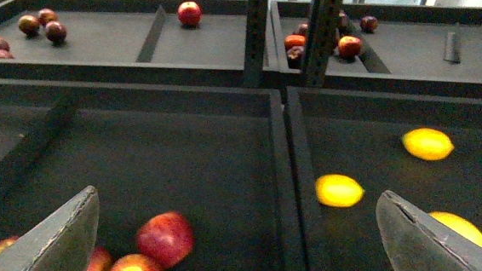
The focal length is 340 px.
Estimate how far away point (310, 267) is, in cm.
44.7
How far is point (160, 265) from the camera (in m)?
0.486
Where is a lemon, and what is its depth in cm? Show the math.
Position in the image: (339, 191)
Edges: (339, 175), (339, 206)
Apparent size = 206 - 175 = 31 px
Real size ≈ 5.8 cm
Distance from the camera = focal length * real size / apparent size = 340 * 5.8 / 31 = 63.6 cm
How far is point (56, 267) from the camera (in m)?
0.076
